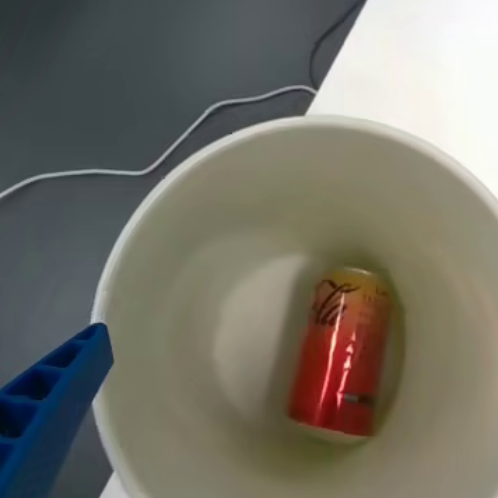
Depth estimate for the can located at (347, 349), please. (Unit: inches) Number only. 14.8
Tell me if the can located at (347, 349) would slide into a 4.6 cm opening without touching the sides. No
